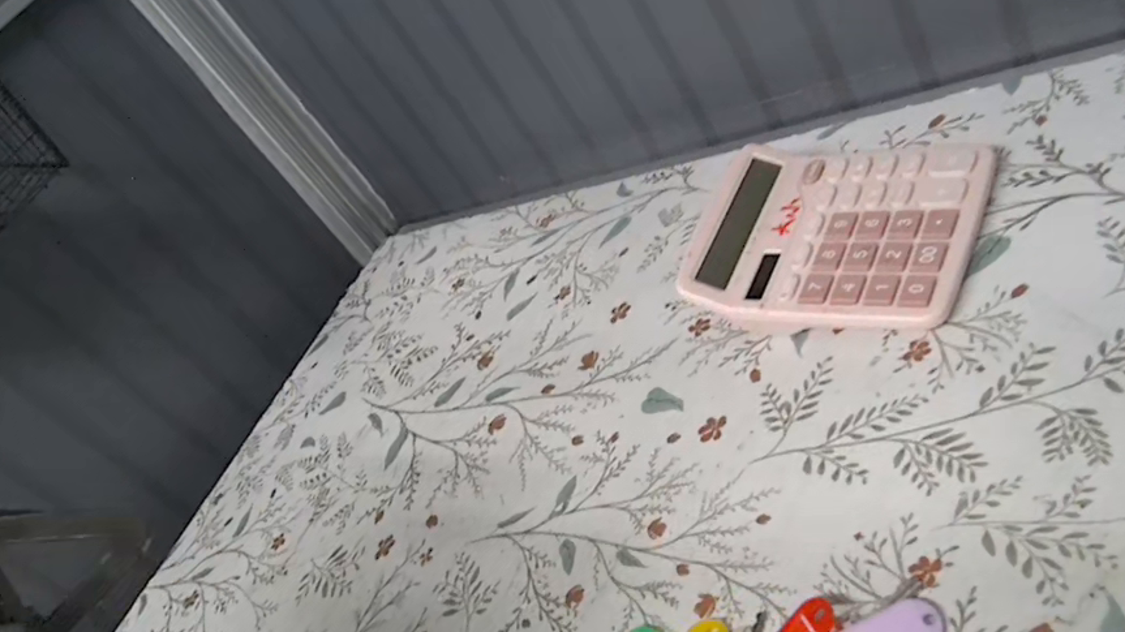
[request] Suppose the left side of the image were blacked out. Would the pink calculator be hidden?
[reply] No.
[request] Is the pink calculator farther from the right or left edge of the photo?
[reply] Left.
